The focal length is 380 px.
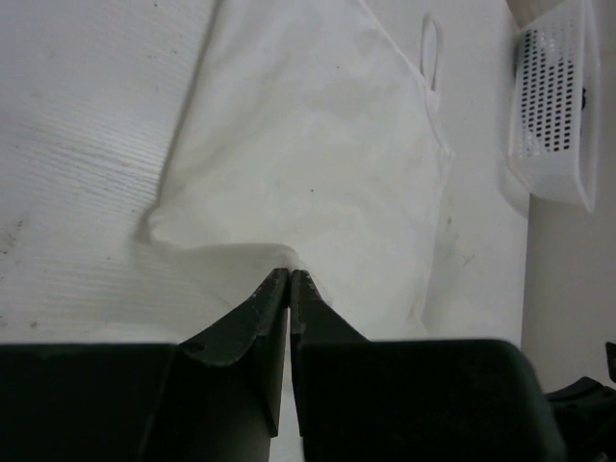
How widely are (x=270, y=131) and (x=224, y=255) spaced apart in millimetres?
94

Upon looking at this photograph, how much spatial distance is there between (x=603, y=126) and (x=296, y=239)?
0.804 m

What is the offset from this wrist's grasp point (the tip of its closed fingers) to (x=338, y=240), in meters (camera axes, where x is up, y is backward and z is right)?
(0.013, -0.169, 0.036)

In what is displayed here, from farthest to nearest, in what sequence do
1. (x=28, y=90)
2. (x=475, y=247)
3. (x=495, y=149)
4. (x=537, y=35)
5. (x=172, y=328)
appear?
(x=537, y=35), (x=495, y=149), (x=475, y=247), (x=172, y=328), (x=28, y=90)

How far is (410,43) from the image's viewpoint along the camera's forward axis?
0.404 meters

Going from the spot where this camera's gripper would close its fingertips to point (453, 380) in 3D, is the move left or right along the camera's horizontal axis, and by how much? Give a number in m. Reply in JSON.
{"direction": "right", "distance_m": 0.018}

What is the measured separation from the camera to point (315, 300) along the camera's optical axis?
10.7cm

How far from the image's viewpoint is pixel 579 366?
2.285ft

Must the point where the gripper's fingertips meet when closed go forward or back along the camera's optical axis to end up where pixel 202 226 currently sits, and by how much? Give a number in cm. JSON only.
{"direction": "forward", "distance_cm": 7.8}

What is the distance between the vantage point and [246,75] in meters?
0.249

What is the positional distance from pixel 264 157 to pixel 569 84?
1.929 feet

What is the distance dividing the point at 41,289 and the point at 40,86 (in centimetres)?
9.2

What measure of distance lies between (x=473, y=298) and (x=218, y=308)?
1.438ft

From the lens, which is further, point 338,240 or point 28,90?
point 338,240

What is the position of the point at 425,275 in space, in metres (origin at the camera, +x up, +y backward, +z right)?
(-0.046, -0.438, 0.146)

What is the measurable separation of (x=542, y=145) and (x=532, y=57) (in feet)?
0.562

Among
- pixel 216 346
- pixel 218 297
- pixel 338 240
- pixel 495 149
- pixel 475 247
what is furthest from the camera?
pixel 495 149

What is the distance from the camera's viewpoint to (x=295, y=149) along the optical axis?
28.1 cm

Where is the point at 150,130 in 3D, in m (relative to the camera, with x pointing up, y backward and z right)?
(0.058, -0.203, -0.082)

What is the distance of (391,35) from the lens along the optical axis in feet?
1.234

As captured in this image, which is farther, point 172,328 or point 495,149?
point 495,149

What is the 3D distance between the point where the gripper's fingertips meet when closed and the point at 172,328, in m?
0.101

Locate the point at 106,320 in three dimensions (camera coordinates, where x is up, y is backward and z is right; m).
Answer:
(-0.042, -0.188, -0.098)

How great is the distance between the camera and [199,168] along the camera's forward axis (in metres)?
0.225

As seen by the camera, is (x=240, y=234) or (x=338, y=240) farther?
(x=338, y=240)

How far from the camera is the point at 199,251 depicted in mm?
226

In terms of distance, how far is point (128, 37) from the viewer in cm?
19.4
